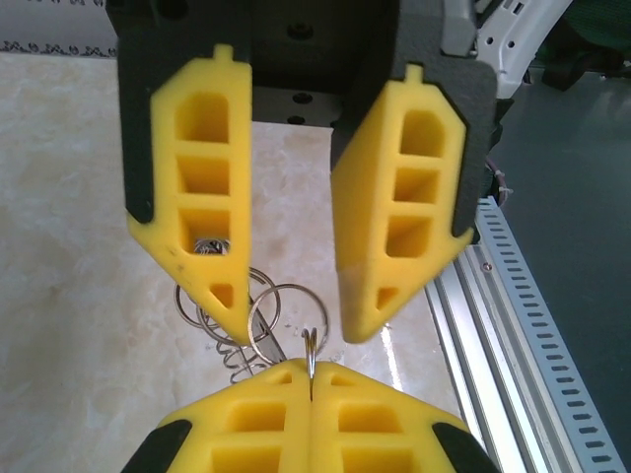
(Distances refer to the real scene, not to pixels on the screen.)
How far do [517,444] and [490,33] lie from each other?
356 mm

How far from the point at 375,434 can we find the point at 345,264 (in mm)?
53

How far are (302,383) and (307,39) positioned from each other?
3.30 inches

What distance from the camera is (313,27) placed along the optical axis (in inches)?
3.76

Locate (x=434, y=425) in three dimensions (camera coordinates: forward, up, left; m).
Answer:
(0.063, -0.030, -0.020)

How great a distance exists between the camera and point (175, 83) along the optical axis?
77 millimetres

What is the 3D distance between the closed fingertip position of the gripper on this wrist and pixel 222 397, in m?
0.028

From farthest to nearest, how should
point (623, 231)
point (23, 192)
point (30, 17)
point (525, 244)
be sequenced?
point (30, 17) → point (623, 231) → point (525, 244) → point (23, 192)

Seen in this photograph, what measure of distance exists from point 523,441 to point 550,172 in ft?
1.231

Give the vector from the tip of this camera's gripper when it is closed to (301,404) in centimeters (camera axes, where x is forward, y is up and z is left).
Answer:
(-2.4, 0.5, 0.2)

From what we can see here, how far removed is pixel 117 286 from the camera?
1.195ft

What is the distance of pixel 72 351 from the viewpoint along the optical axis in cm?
32.5

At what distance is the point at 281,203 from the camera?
1.468ft

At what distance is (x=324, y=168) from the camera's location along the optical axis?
19.20 inches

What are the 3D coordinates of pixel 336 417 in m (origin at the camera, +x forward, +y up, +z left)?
(0.066, -0.031, -0.005)

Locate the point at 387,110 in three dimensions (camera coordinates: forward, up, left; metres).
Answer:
(0.084, 0.028, -0.017)

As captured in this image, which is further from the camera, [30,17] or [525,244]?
[30,17]

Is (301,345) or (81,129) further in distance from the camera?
(81,129)

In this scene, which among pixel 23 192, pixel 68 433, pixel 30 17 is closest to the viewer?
pixel 68 433

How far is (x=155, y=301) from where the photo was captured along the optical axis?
1.184 ft

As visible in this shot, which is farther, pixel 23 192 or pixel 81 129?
pixel 81 129

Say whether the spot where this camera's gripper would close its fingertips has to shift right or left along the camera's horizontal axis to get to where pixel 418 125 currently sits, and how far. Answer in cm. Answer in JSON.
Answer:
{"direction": "right", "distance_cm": 2.5}

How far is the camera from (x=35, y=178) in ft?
1.395

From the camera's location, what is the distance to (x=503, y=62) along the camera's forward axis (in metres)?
0.338

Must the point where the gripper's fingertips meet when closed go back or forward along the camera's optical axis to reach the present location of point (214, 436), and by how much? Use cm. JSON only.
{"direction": "back", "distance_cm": 3.4}

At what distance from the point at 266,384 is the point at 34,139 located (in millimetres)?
519

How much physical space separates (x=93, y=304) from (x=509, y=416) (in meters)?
0.387
